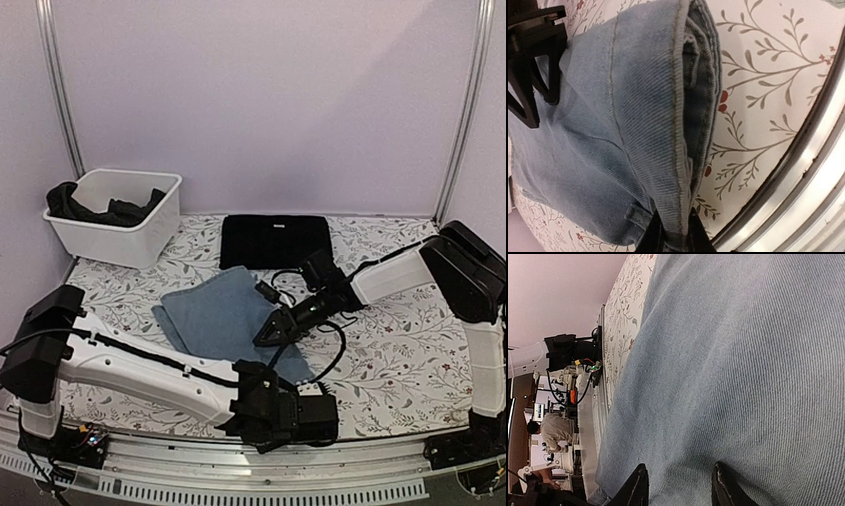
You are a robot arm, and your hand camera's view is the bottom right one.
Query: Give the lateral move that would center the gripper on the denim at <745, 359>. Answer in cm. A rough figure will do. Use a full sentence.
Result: The TCP must translate sideways to align with the denim at <745, 359>, by 3 cm to the right.
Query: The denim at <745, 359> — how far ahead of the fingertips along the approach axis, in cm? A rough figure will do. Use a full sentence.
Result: Projected onto the approach axis, the distance from the fingertips to the denim at <745, 359> comes to 1 cm.
